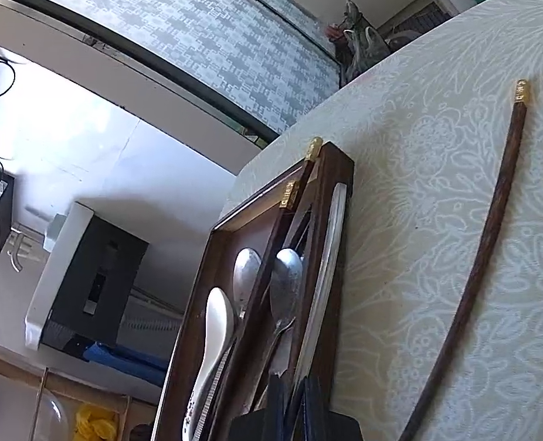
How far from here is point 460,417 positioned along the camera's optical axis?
11.4 cm

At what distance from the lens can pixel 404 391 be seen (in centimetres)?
14.3

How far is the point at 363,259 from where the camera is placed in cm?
21.6

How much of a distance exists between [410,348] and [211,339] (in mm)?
168

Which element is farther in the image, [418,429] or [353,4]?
[353,4]

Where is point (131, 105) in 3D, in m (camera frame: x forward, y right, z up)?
(0.680, -0.285, 0.248)

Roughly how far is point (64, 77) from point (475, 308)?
0.761 metres

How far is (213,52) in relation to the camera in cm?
104.0

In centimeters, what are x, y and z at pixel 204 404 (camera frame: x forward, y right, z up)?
(23.4, -5.0, -13.2)

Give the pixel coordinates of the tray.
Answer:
(341,225)

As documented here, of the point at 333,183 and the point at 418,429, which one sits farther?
the point at 333,183

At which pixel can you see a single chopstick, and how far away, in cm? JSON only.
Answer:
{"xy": [474, 279], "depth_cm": 14.1}

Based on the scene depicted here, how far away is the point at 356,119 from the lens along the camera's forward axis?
1.049ft

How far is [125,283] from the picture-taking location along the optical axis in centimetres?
93.5

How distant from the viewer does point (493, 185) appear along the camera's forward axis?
0.162 m

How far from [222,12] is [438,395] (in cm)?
143.0

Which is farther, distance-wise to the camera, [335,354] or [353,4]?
[353,4]

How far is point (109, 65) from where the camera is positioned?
690 mm

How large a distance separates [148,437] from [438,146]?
123.5 centimetres
